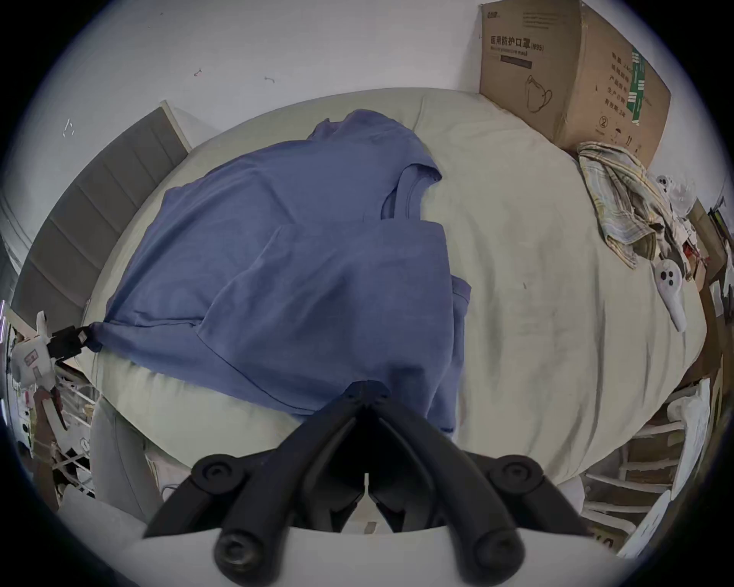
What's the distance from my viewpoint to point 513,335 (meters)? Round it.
approx. 0.15 m
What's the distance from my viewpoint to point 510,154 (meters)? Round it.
approx. 0.29 m
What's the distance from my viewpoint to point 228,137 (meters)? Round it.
approx. 0.59 m
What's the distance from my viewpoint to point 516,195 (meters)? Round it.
approx. 0.23 m
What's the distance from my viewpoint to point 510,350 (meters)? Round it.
approx. 0.14 m
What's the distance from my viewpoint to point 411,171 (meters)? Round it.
approx. 0.25 m
